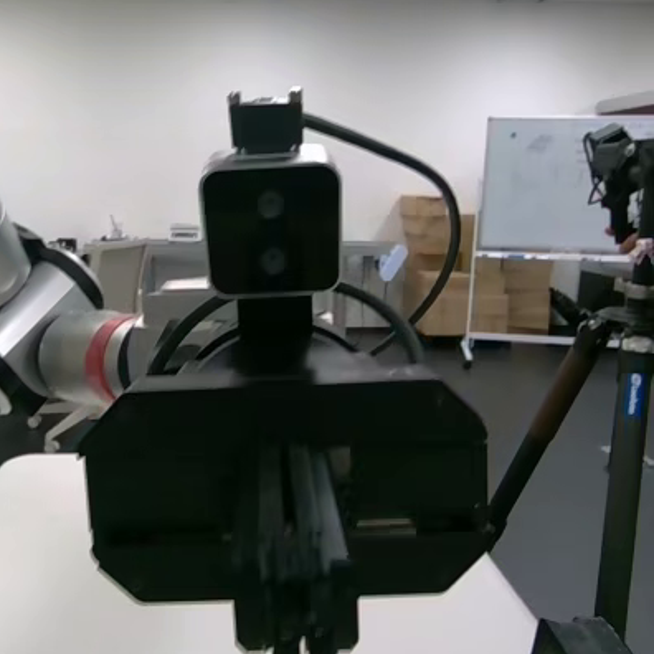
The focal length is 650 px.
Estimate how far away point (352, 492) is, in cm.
17.9
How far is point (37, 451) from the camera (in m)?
3.023
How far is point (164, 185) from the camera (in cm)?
509.4
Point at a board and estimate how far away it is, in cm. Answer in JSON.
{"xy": [530, 182], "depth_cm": 424.6}
